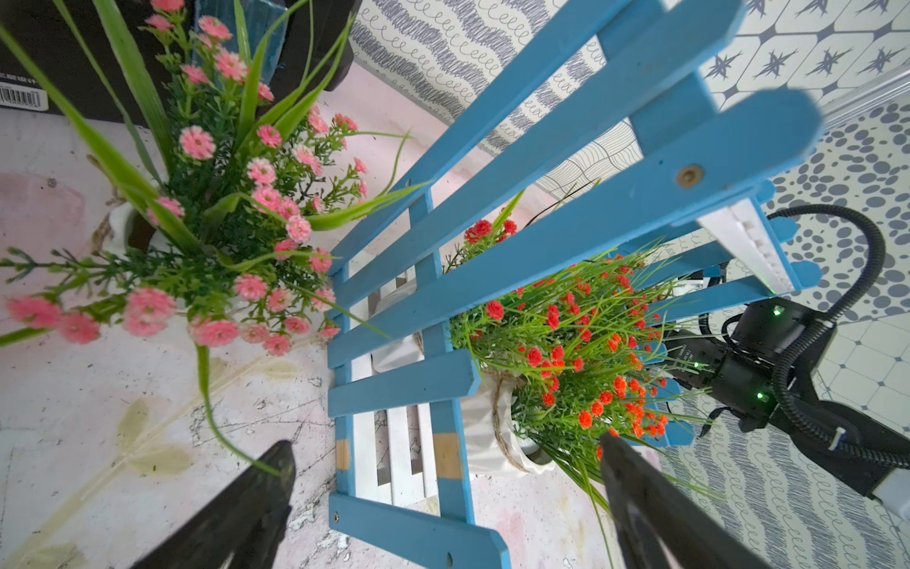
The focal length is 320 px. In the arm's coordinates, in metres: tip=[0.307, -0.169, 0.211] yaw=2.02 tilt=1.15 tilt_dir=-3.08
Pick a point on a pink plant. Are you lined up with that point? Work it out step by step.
Pink plant: at (197, 143)
Going straight down, the gripper lands at: (271, 470)
Gap right in the picture ~ -0.091 m
Gap up in the picture ~ 0.101 m
Picture right, in the arm's axes = (cos(yaw), sin(yaw)) = (cos(2.02), sin(2.02)) = (-0.434, 0.901)
Picture up, in the arm's axes = (-sin(yaw), cos(yaw)) = (-0.901, -0.434)
Move = gap right * picture right + gap up * picture up = -0.091 * (-0.434, 0.901) + 0.101 * (-0.901, -0.434) = (-0.052, -0.126) m
Target = tip + move = (0.307, -0.169) + (-0.052, -0.126) = (0.255, -0.295) m
Distance to move = sqrt((-0.052)**2 + (-0.126)**2) = 0.136 m
Lined up (within 0.02 m)? 0.136 >= 0.02, so no
